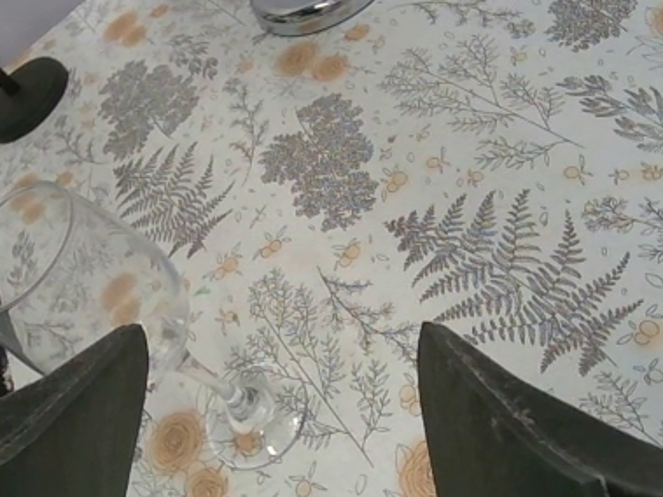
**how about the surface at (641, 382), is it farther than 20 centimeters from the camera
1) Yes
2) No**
1

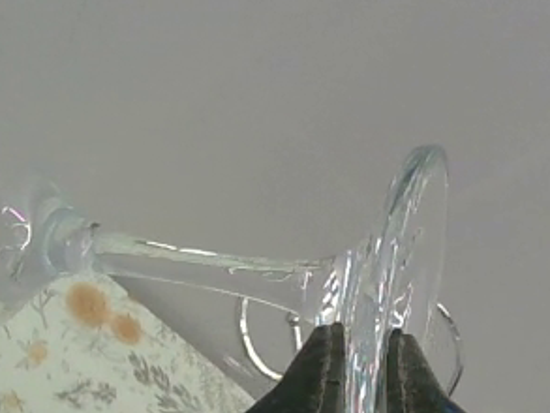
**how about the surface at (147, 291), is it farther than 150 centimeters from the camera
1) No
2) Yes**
1

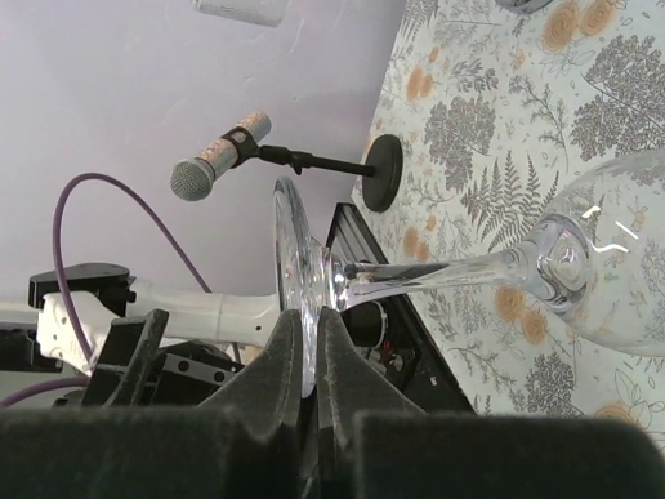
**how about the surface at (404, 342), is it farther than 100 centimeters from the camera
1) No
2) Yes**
1

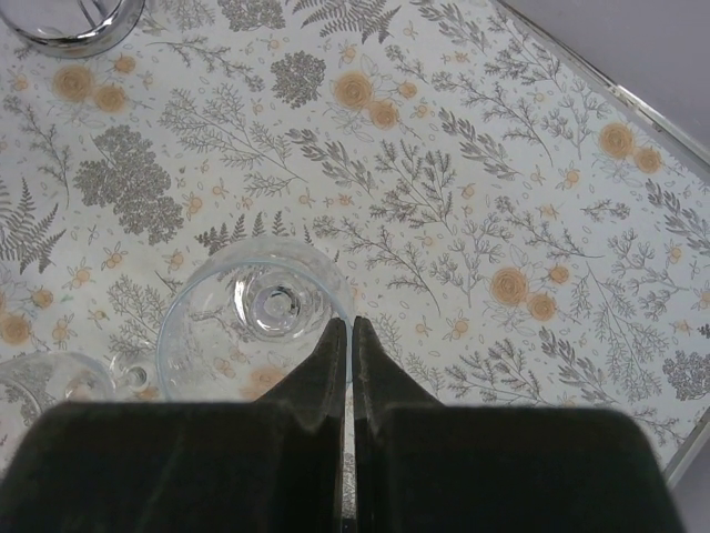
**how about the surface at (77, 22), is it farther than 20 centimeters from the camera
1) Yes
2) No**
1

